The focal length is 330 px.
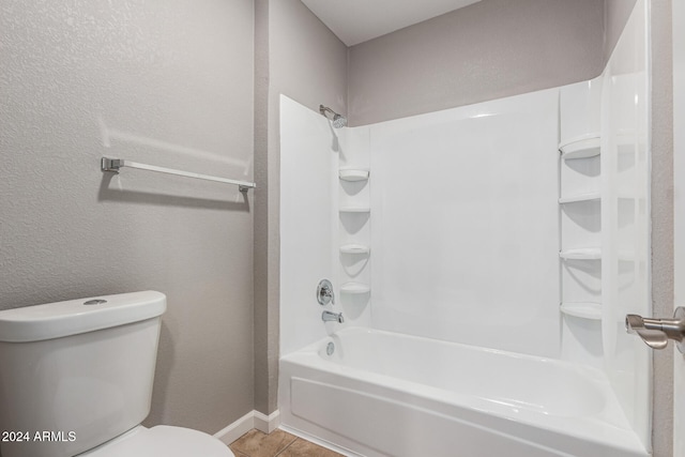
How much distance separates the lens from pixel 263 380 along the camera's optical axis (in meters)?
1.78

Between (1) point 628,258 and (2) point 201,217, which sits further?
(2) point 201,217

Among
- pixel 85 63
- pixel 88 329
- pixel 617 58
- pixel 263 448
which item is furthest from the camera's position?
pixel 263 448

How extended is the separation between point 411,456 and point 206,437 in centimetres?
88

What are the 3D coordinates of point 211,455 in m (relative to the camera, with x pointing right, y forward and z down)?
(-0.38, 0.96, 0.66)

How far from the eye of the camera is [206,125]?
1575 millimetres

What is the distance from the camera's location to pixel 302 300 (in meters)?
1.98

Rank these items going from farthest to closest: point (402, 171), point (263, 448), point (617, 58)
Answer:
point (402, 171), point (263, 448), point (617, 58)

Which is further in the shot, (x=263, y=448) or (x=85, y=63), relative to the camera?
(x=263, y=448)

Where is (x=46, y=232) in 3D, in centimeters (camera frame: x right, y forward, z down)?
(-94, 105, 1)

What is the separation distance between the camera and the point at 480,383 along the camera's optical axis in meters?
1.91

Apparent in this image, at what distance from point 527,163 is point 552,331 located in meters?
0.93

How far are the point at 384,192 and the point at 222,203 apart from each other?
1.11m

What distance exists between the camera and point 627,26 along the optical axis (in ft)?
4.05

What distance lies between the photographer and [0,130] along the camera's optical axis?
3.15 ft

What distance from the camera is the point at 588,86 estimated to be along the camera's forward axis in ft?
5.64

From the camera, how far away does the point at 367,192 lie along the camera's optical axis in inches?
93.4

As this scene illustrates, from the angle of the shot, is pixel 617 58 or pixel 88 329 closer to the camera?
pixel 88 329

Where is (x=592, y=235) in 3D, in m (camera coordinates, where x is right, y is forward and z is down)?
(1.29, 1.70, 0.04)

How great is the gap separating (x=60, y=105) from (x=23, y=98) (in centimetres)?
9

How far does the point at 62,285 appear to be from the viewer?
108 centimetres

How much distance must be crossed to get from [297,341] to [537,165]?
168 cm

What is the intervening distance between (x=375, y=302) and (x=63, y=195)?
180 centimetres
